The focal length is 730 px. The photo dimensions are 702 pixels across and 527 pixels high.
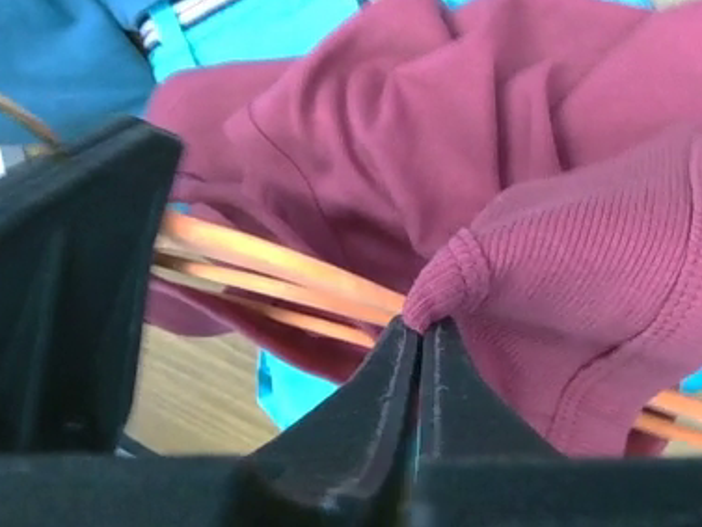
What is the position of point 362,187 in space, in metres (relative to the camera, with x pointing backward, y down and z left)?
(-0.313, -0.033, -0.005)

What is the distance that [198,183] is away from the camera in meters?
0.37

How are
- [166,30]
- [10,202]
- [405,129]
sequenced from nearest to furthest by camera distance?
1. [10,202]
2. [405,129]
3. [166,30]

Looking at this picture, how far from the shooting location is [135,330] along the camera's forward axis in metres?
0.19

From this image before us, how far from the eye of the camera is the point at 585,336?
0.489 feet

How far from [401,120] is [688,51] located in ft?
0.37

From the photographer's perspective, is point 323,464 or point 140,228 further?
point 140,228

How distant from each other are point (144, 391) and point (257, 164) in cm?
22.5

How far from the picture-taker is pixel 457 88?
11.19 inches

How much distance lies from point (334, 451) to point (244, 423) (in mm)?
387

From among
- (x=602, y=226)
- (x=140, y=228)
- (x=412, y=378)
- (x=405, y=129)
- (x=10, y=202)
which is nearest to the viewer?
(x=412, y=378)

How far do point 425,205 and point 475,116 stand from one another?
0.04 meters

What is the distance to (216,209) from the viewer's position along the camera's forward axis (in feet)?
1.13

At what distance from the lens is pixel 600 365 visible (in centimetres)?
15.3

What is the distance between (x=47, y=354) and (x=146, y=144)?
5.3cm

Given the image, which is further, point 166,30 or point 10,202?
point 166,30

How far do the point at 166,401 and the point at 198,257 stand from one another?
0.30 metres

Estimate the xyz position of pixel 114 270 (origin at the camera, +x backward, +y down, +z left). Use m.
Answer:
(-0.185, 0.002, 0.056)

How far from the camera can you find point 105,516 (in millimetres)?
35

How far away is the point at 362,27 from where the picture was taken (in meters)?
0.30

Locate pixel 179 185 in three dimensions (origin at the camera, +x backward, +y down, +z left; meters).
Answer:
(-0.374, -0.039, 0.083)

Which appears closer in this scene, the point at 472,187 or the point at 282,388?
the point at 472,187

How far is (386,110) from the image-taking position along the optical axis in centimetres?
29.5
